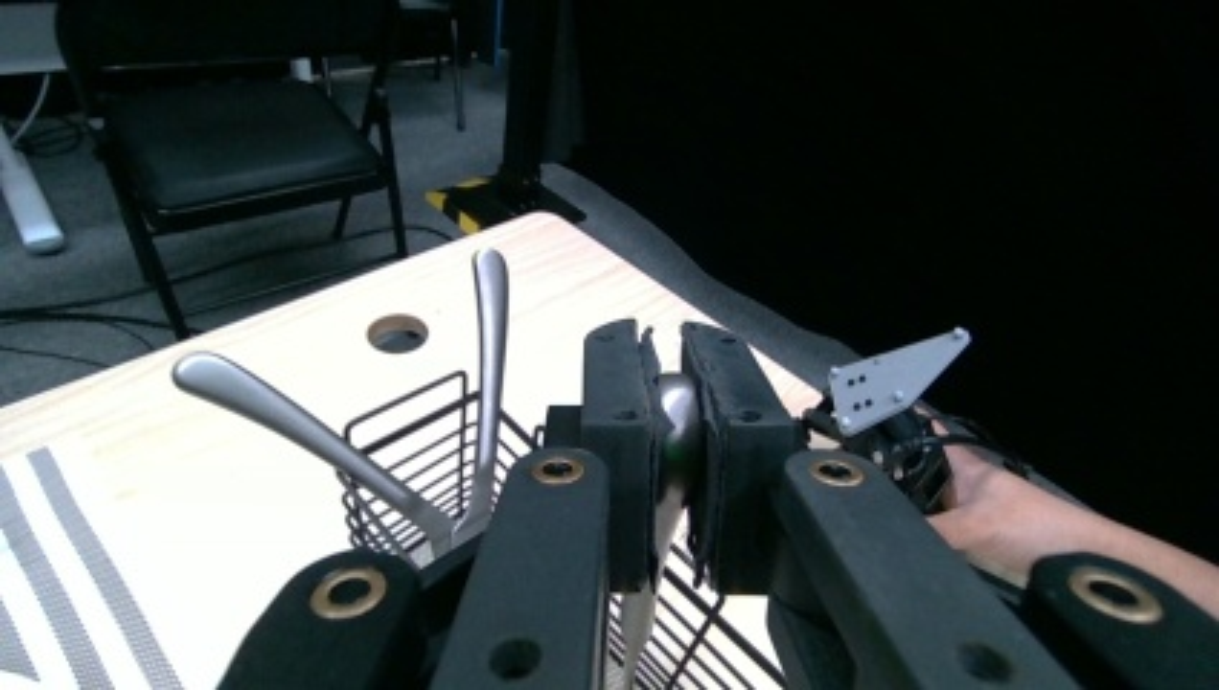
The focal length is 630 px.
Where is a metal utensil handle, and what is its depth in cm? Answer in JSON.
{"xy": [208, 378], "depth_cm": 23.7}
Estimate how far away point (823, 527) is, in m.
0.063
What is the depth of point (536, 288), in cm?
59.1
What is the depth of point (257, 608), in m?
0.344
